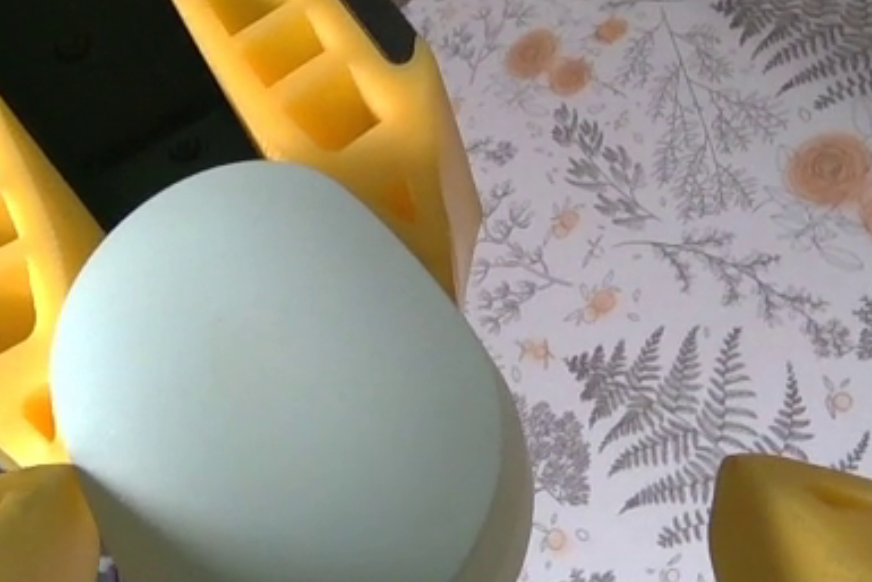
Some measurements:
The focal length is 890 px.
Along its own axes, the gripper should go toward the charging case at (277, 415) by 1.2 cm to the left and 1.7 cm up.
